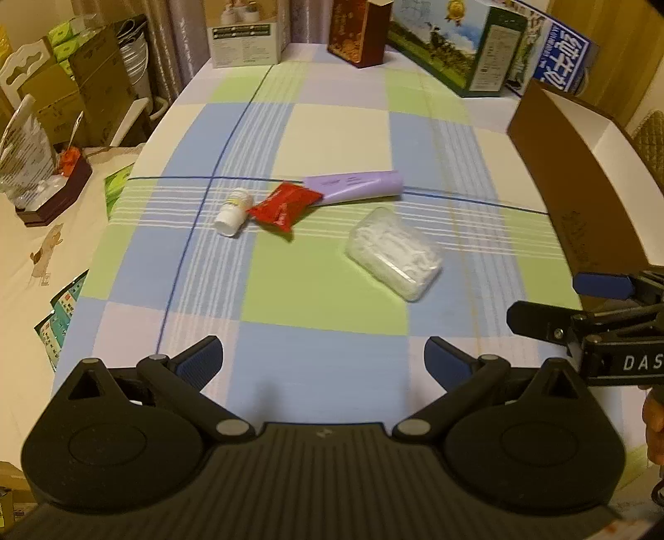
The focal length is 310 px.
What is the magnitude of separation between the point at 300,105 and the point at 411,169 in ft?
0.653

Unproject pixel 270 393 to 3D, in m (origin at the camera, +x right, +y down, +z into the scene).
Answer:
(-0.043, 0.099, 0.230)

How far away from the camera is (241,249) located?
299 mm

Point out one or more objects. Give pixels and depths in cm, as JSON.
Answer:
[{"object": "purple tube", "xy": [359, 186], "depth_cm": 32.9}, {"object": "red packet", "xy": [286, 204], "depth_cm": 29.7}, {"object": "checked tablecloth", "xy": [324, 291], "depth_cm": 28.1}, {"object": "white bottle", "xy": [233, 212], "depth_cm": 29.4}]

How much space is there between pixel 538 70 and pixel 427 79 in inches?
10.42

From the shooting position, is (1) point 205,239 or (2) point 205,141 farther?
(2) point 205,141

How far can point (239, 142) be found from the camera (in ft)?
1.245

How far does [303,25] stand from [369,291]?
1382 millimetres

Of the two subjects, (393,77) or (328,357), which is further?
(393,77)

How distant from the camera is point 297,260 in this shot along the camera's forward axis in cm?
29.6

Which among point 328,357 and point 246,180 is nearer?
point 328,357

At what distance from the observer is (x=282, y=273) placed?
0.288 metres

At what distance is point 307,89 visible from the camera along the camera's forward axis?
1.489 ft

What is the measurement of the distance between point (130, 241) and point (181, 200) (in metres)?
0.077

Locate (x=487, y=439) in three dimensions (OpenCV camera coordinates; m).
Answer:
(0.035, 0.036, 0.052)

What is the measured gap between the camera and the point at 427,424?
0.062m

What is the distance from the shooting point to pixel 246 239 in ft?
1.000

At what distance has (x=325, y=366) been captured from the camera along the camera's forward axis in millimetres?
245
